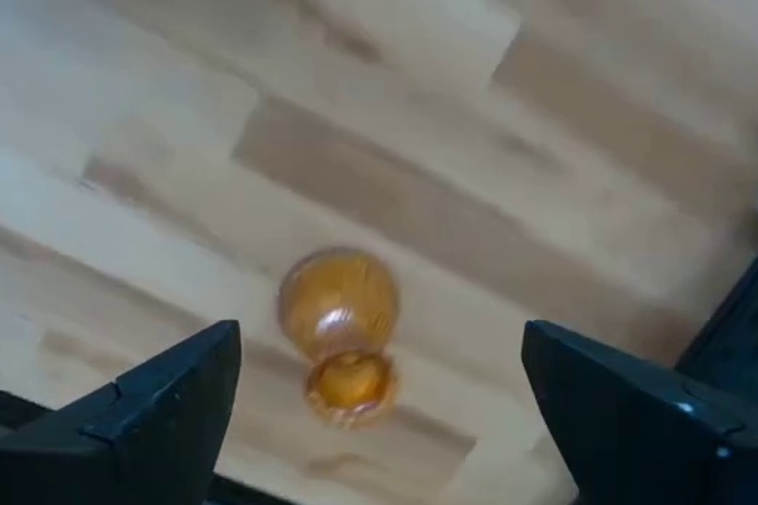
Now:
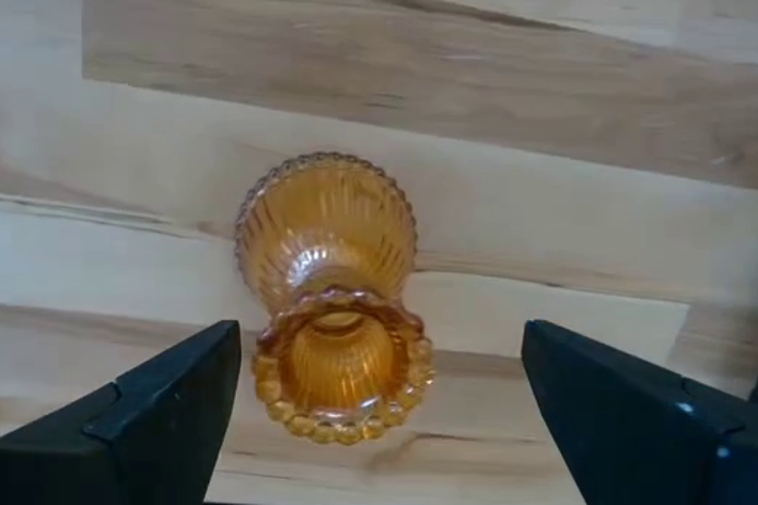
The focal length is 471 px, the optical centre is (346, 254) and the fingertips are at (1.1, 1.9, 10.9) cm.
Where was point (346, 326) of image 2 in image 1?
[352, 363]
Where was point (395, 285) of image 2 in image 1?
[379, 348]
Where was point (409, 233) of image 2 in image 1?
[395, 315]
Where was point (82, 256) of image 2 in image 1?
[176, 262]
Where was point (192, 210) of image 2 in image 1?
[262, 257]
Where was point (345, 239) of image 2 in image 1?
[361, 311]
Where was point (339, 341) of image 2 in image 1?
[348, 371]
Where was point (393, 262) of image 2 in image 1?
[383, 331]
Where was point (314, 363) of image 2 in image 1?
[337, 378]
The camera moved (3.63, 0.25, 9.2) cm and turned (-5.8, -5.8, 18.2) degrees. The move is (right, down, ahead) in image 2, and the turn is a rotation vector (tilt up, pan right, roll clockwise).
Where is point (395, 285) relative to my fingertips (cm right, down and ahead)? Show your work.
In image 1: (379, 348)
Lens distortion: small
With the camera's turn undone = (379, 348) rotated by (5.8, 5.8, -18.2) degrees = (446, 279)
Shift in x = 446 - 395 = 51 px
Pixels from centre = 446 - 346 = 100 px
Depth = (focal length × move right - pixels from centre × move ahead) / shift = (471 × 3.63 - 100 × 9.2) / 51 = (1709.73 - 920) / 51 = 789.73 / 51 = 15.5 cm
Right of the camera = (x - centre x) × depth / focal length = (395 - 346) × 15.5 / 471 = 1.6 cm
Down from the camera = (y - centre y) × depth / focal length = (285 - 254) × 15.5 / 471 = 1.0 cm
Offset = (right, down, depth) - fingertips = (1.6, 1.0, 15.5) - (1.1, 1.9, 10.9) = (0.5, -0.9, 4.6) cm
Between the fingers? no
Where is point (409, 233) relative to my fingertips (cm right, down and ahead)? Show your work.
In image 1: (395, 315)
Lens distortion: small
With the camera's turn undone = (395, 315) rotated by (5.8, 5.8, -18.2) degrees = (452, 242)
Shift in x = 452 - 409 = 43 px
Pixels from centre = 452 - 346 = 106 px
Depth = (focal length × move right - pixels from centre × move ahead) / shift = (471 × 3.63 - 106 × 9.2) / 43 = (1709.73 - 975.2) / 43 = 734.53 / 43 = 17.1 cm
Right of the camera = (x - centre x) × depth / focal length = (409 - 346) × 17.1 / 471 = 2.3 cm
Down from the camera = (y - centre y) × depth / focal length = (233 - 254) × 17.1 / 471 = -0.8 cm
Offset = (right, down, depth) - fingertips = (2.3, -0.8, 17.1) - (1.1, 1.9, 10.9) = (1.2, -2.7, 6.2) cm
Between the fingers? no
